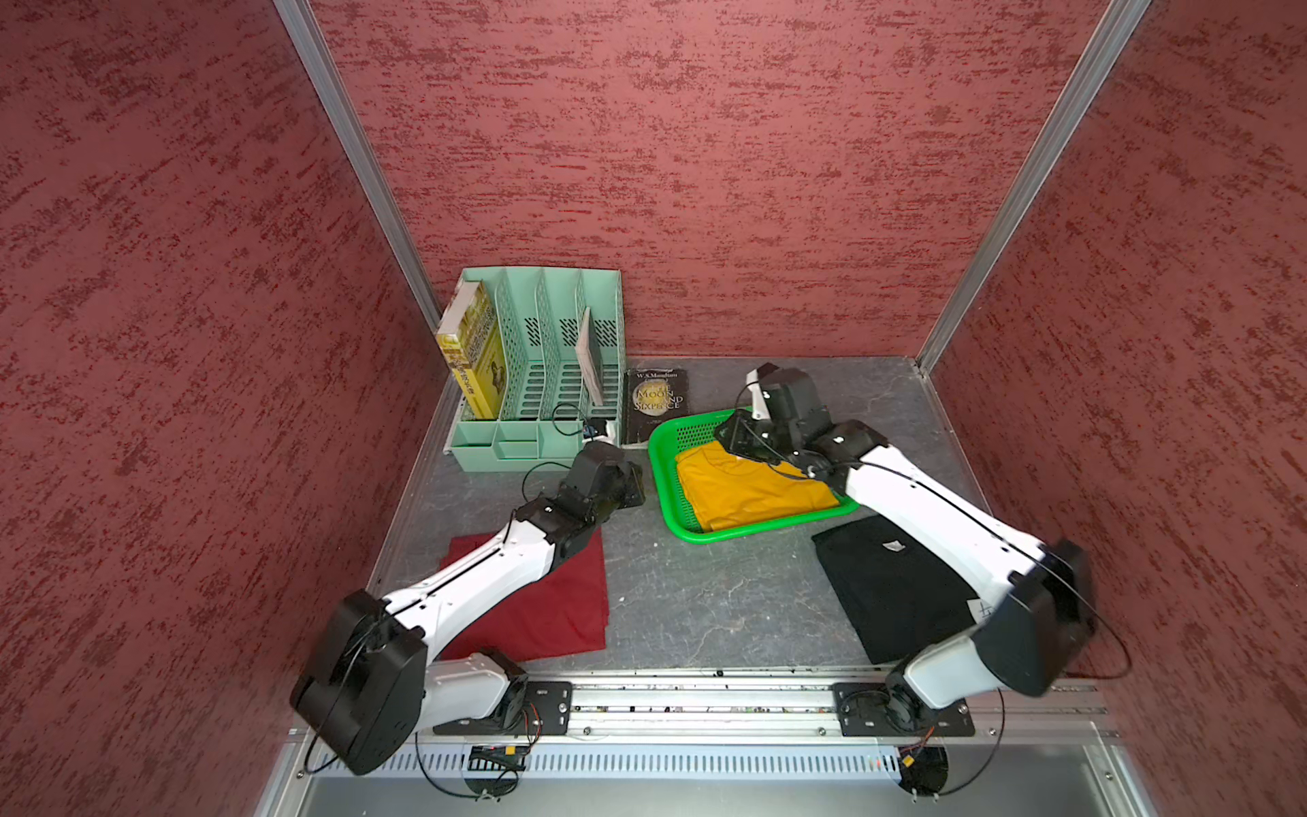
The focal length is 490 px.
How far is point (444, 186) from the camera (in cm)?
92.8
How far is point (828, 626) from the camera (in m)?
0.840
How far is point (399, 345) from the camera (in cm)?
102.8
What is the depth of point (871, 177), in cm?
90.9
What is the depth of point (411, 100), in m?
0.815
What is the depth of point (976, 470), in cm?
108.2
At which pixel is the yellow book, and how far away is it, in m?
(470, 343), 0.948 m
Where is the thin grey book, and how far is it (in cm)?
(587, 347), 100.0 cm
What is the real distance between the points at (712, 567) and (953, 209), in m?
0.833
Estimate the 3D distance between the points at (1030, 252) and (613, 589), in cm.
98.7
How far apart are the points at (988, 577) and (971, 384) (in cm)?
79.1
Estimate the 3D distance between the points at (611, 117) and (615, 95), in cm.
3.4
